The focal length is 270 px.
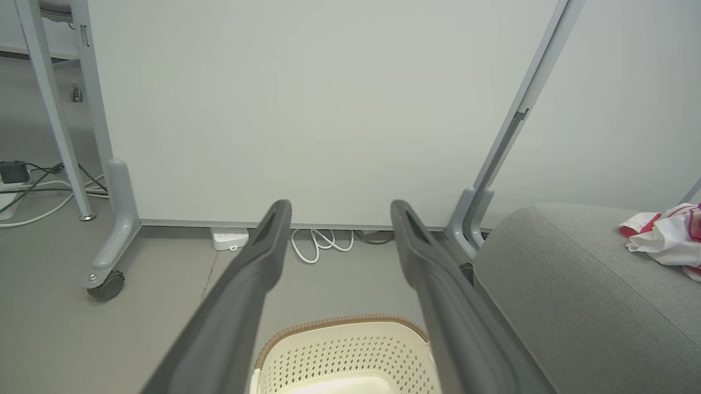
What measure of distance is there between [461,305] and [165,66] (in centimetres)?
64.9

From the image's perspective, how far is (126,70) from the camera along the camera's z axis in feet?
1.641

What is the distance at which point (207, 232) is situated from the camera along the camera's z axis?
0.784 meters

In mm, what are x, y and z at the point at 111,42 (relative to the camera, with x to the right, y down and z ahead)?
(-437, -271, 472)

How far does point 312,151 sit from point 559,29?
0.682 m

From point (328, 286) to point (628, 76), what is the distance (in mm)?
1051

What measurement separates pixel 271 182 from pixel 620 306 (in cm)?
70.8

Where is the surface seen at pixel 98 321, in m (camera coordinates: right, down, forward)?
(-0.500, 0.266, 0.508)

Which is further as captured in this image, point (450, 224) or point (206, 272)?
point (450, 224)

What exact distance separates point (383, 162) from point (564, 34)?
551 mm

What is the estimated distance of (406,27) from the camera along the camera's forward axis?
0.565 m

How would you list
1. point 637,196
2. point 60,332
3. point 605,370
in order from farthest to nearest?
point 637,196
point 60,332
point 605,370

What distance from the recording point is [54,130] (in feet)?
2.024

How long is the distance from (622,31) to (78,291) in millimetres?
1459

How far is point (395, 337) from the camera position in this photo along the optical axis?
1.590 ft

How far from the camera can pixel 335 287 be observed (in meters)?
0.704

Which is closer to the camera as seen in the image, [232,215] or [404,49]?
[404,49]

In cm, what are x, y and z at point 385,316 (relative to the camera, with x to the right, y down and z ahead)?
(6.4, 22.6, 47.1)

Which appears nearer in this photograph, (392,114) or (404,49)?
(404,49)

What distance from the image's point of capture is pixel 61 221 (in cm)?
70.3

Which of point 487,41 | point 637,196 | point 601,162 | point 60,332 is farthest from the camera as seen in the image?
point 637,196

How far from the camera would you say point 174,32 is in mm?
486

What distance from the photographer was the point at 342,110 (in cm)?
62.8
